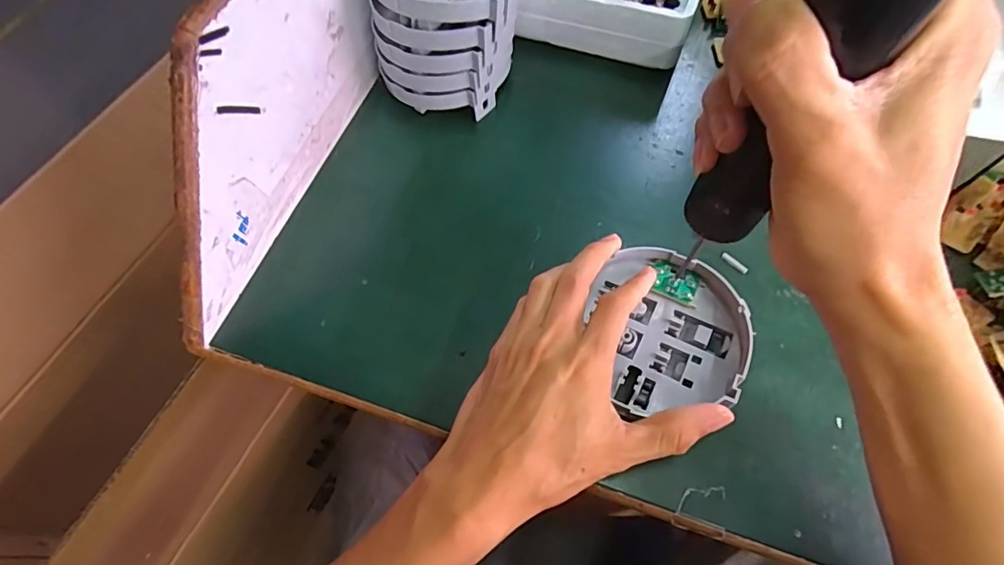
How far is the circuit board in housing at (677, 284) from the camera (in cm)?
30.4
